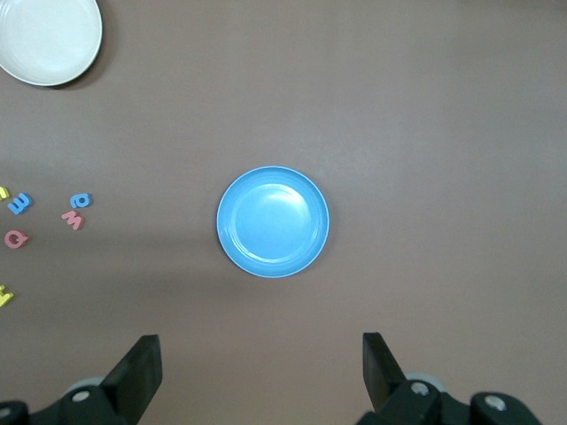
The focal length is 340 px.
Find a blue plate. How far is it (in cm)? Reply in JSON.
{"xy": [273, 220], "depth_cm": 62.0}
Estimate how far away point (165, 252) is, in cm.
62.4
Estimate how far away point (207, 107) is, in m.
0.61
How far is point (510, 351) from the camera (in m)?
0.64
